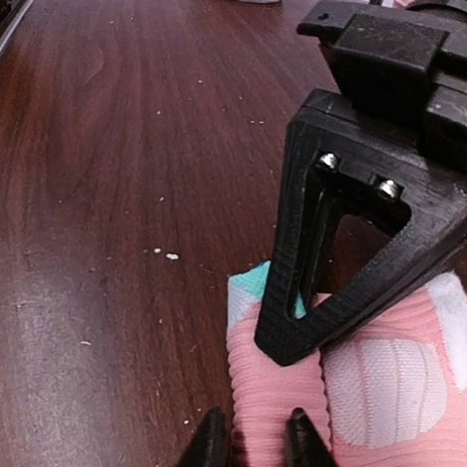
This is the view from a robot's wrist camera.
The off-center distance of the pink sock seen at <437, 398> from the gripper centerline is 7.1 cm right.
